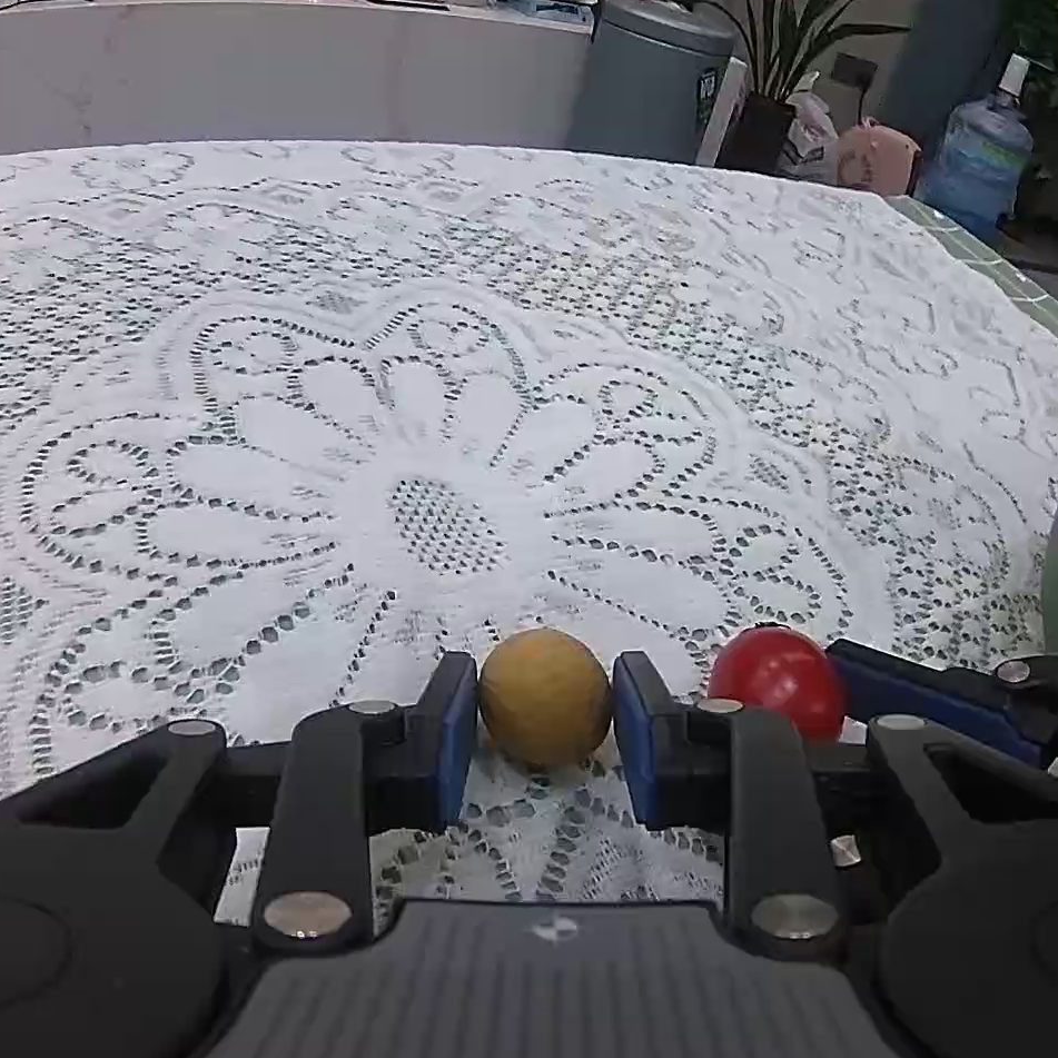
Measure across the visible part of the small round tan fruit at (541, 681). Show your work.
Physical size ≈ 2.7 cm
Endpoints: (534, 630), (553, 766)
Size in pixels = sqrt((553 - 534)^2 + (766 - 630)^2) = 137 px
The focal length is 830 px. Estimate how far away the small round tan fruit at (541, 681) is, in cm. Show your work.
Distance = focal length * physical size / size in pixels = 830 * 2.7 / 137 = 16.4 cm
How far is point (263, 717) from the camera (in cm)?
15.9
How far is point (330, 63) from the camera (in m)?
1.288
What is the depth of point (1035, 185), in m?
2.235
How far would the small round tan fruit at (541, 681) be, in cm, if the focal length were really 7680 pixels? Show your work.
Distance = focal length * physical size / size in pixels = 7680 * 2.7 / 137 = 151.4 cm
